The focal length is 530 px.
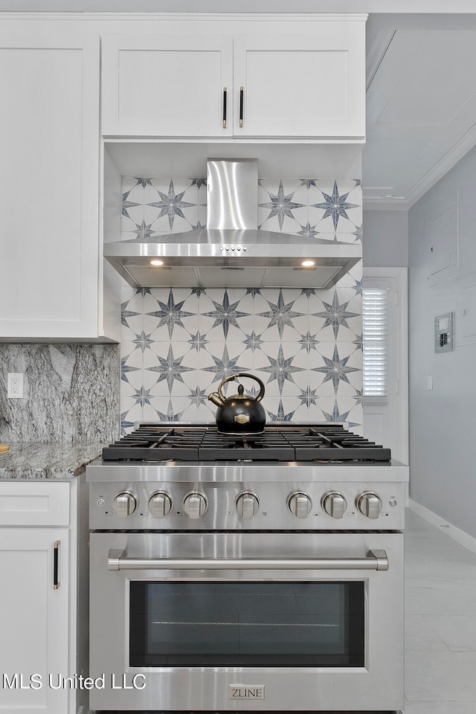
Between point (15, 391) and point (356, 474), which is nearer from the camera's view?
point (356, 474)

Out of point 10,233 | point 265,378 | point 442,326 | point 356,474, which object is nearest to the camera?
point 356,474

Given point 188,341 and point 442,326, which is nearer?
point 188,341

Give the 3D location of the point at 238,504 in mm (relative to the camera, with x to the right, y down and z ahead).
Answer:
(1, 415, 1504)

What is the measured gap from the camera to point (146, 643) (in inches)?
60.4

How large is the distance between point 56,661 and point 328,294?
1695 millimetres

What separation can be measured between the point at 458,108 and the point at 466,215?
2.48 ft

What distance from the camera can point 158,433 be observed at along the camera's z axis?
203 cm

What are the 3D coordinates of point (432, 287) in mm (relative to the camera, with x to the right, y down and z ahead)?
(1545, -552, 4250)

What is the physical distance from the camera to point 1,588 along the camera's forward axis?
155 cm

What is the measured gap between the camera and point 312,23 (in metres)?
2.01

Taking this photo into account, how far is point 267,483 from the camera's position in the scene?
4.99 feet

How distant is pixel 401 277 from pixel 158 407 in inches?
128

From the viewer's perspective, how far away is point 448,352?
3.90 m

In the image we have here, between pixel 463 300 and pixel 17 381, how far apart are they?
2886mm

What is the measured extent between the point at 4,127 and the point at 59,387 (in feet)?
3.39

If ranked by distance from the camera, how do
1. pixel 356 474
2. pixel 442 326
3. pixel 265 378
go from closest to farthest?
1. pixel 356 474
2. pixel 265 378
3. pixel 442 326

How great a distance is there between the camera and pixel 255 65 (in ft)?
6.54

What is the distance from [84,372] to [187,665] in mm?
1239

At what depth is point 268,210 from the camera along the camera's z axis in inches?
92.8

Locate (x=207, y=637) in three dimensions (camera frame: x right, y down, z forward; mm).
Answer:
(-87, 810, 1544)

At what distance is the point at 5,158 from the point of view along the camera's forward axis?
6.40 feet
